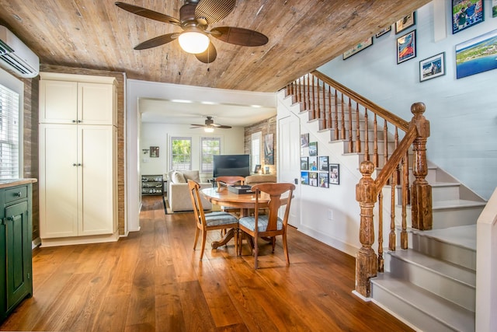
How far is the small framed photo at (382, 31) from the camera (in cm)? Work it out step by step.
Edge pixels: (374, 36), (391, 27)
True span: about 28.7 cm
Span in the image = sqrt((391 - 374)^2 + (36 - 27)^2) = 19 px
Focal length: about 260 px
Depth = focal length * true span / span in the image = 260 * 28.7 / 19 = 392.7 cm
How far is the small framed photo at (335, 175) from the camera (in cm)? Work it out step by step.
Edge pixels: (334, 163), (334, 184)
True span: about 27.9 cm
Span in the image = 184 - 163 = 21 px
Depth = focal length * true span / span in the image = 260 * 27.9 / 21 = 345.4 cm
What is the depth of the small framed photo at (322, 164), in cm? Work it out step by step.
Edge pixels: (323, 155), (323, 171)
True span: about 21.7 cm
Span in the image = 171 - 155 = 16 px
Depth = focal length * true span / span in the image = 260 * 21.7 / 16 = 352.6 cm
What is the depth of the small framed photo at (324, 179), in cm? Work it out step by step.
Edge pixels: (323, 171), (323, 187)
True span: about 22.5 cm
Span in the image = 187 - 171 = 16 px
Depth = focal length * true span / span in the image = 260 * 22.5 / 16 = 365.6 cm
